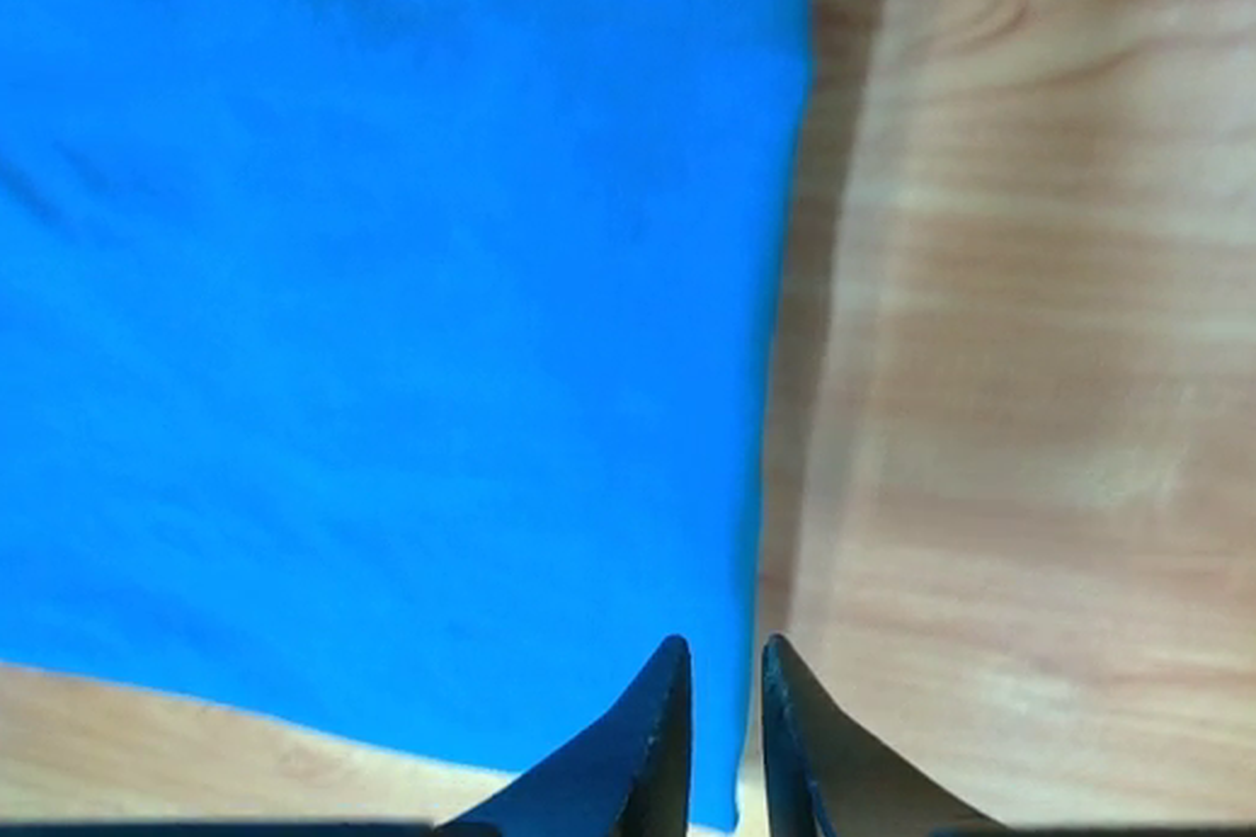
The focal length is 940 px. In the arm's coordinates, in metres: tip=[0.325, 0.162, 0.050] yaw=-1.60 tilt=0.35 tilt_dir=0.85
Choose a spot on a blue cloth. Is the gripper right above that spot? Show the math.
Blue cloth: at (374, 253)
Spot straight below the gripper: (769, 549)
Gap right in the image ≈ -0.064 m
Gap up in the image ≈ 0.052 m
Image right, in the arm's axes = (cos(yaw), sin(yaw)) = (cos(-1.60), sin(-1.60)) = (-0.029, -1.000)
Image up, in the arm's axes = (-sin(yaw), cos(yaw)) = (1.000, -0.029)
Move = gap right × image right + gap up × image up = -0.064 × (-0.029, -1.000) + 0.052 × (1.000, -0.029) = (0.054, 0.062) m
New position = tip + move = (0.325, 0.162) + (0.054, 0.062) = (0.379, 0.224) m
Distance to move = √(0.054² + 0.062²) = 0.082 m
Lined up (within 0.02 m)? 0.082 ≥ 0.02, so no
